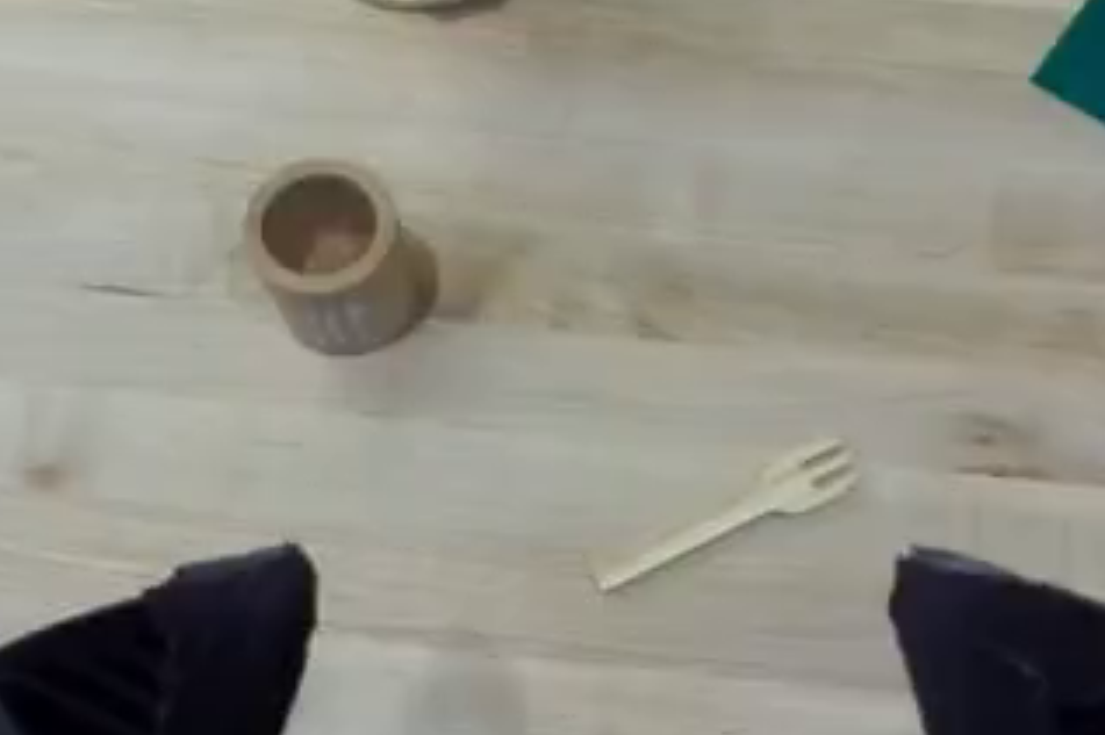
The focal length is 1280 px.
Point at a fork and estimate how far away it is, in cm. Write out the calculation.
Pixel: (730, 520)
Opposite edges: (596, 584), (852, 456)
Apparent span = sqrt((852 - 596)^2 + (584 - 456)^2) = 286 px
Physical span: about 11.4 cm
Distance from the camera = focal length * physical span / apparent span = 1280 * 11.4 / 286 = 51.0 cm
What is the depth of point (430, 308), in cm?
53.0
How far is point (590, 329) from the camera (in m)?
0.528
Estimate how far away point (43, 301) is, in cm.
53.3
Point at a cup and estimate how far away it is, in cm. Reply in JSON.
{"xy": [325, 249], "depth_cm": 51.1}
